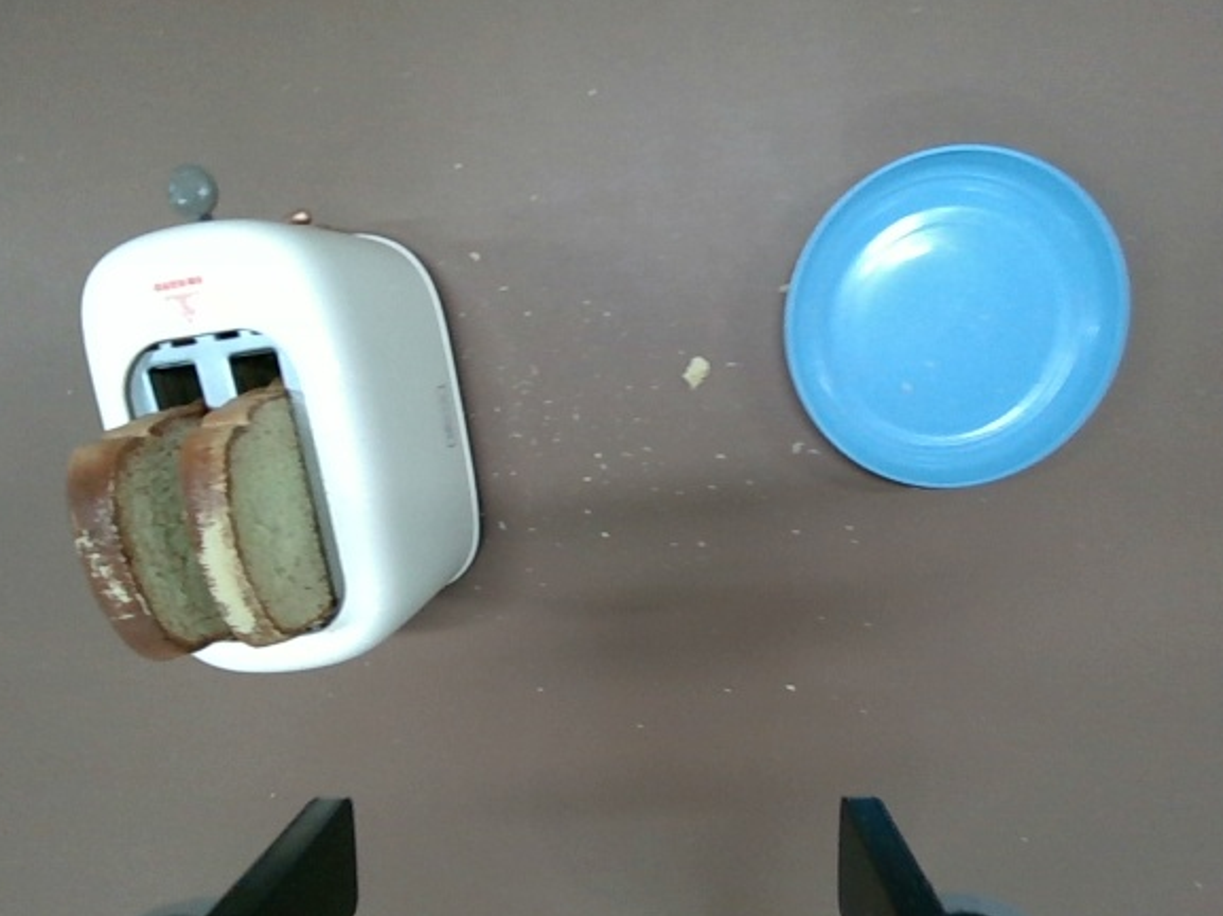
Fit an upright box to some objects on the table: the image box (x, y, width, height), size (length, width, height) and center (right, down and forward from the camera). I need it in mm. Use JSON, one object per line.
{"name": "blue plate", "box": [786, 146, 344, 342], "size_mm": [194, 192, 22], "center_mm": [205, -82, 493]}

